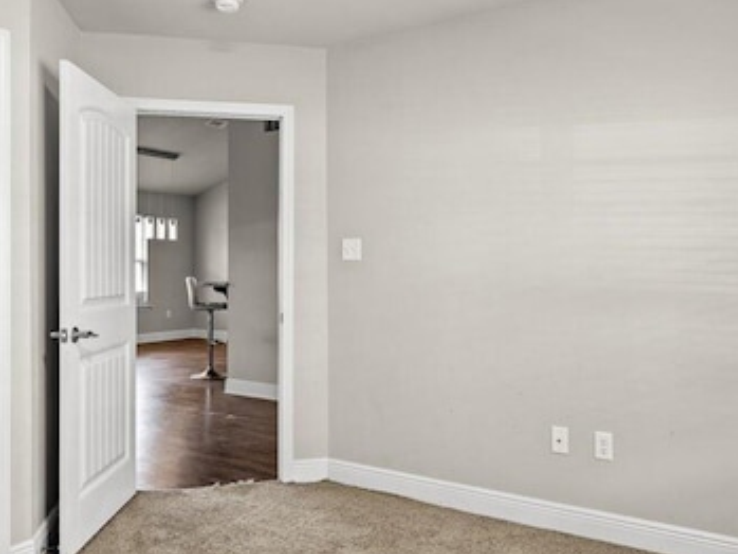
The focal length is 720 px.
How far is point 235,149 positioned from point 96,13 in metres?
3.43

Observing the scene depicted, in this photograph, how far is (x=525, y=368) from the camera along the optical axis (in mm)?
3367

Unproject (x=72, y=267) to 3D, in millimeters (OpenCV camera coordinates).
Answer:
(-1201, -39, 2922)

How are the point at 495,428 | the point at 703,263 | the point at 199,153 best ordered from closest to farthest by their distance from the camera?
the point at 703,263, the point at 495,428, the point at 199,153

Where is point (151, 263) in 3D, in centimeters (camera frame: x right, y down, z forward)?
(-358, -23, 1182)

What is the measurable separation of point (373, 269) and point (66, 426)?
1685 millimetres

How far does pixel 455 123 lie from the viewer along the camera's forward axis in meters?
3.56

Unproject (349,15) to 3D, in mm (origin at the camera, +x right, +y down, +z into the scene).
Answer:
(-92, -1273, 3496)

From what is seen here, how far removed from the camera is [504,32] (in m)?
3.41

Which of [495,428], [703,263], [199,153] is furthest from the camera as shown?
[199,153]

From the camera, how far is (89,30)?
3.69m

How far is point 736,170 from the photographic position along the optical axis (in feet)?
9.29

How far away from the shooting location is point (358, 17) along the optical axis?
3.53 meters

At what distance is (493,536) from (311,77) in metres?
2.54

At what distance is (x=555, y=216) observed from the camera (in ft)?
10.7

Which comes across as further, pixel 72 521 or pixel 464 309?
pixel 464 309

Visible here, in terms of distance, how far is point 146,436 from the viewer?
16.8ft

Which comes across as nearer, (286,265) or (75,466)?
(75,466)

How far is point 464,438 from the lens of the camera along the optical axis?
3.55m

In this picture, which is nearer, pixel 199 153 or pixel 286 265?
pixel 286 265

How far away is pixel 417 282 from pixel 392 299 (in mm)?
180

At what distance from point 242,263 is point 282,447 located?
10.3 feet

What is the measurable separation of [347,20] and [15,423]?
2.36 meters
